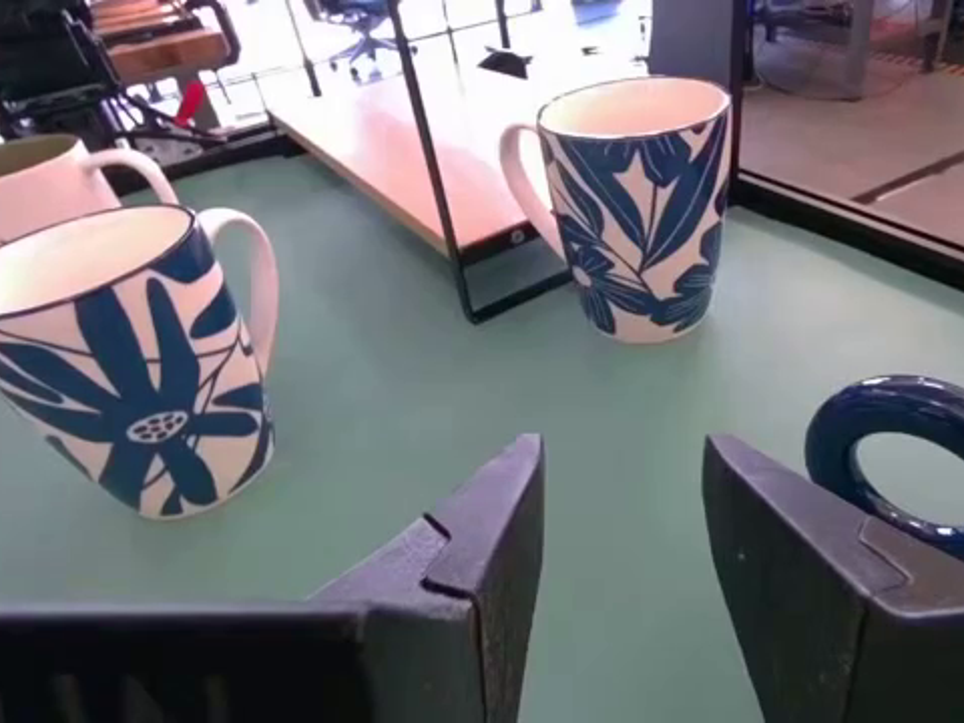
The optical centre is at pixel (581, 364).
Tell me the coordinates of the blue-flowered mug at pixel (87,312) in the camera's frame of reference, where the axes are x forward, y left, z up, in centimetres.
(20.3, 15.4, 1.6)

